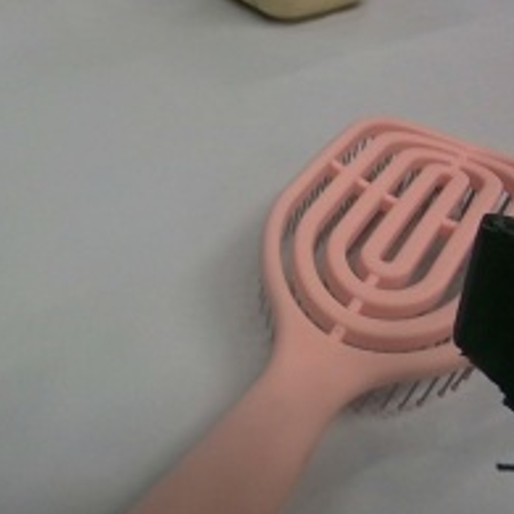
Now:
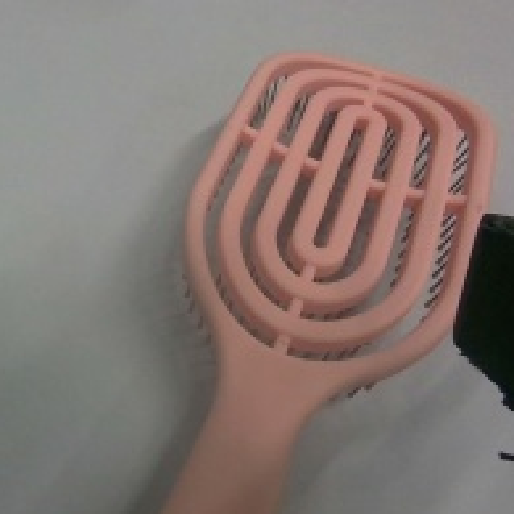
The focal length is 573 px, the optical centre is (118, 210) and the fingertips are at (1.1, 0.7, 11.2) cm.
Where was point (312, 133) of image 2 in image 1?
[394, 177]
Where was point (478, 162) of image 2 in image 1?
out of view
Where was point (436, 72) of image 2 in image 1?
out of view
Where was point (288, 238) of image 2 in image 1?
[357, 251]
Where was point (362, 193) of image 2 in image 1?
[433, 228]
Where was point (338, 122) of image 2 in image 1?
[422, 174]
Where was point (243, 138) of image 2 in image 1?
[329, 169]
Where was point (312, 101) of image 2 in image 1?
[397, 155]
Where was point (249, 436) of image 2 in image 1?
[286, 400]
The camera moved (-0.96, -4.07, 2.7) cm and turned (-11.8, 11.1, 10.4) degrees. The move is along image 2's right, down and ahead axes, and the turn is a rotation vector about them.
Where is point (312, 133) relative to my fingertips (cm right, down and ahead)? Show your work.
Same point in image 1: (394, 177)
Lens distortion: small
With the camera's turn undone = (394, 177) rotated by (11.8, -11.1, -10.4) degrees = (255, 23)
Disparity in y = 23 - 133 = -110 px
Pixels from centre = 23 - 210 = -187 px
Depth = (focal length * move down - pixels from centre * move ahead) / disparity = (573 * (-4.07) - (-187) * 2.7) / (-110) = (-2332.11 - (-504.9)) / (-110) = -1827.21 / (-110) = 16.6 cm
Right of the camera = (x - centre x) * depth / focal length = (312 - 118) * 16.6 / 573 = 5.6 cm
Down from the camera = (y - centre y) * depth / focal length = (133 - 210) * 16.6 / 573 = -2.2 cm
Offset = (right, down, depth) - fingertips = (5.6, -2.2, 16.6) - (1.1, 0.7, 11.2) = (4.5, -2.9, 5.4) cm
Between the fingers? no
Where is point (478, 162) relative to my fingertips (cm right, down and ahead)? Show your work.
Same point in image 1: out of view, so can't triangulate
Depth by eye ≈ 15.6 cm
Right of the camera = (x - centre x) * depth / focal length = (478 - 118) * 15.6 / 573 = 9.8 cm
Down from the camera = (y - centre y) * depth / focal length = (162 - 210) * 15.6 / 573 = -1.3 cm
Offset = (right, down, depth) - fingertips = (9.8, -1.3, 15.6) - (1.1, 0.7, 11.2) = (8.7, -2.0, 4.4) cm
Between the fingers? no
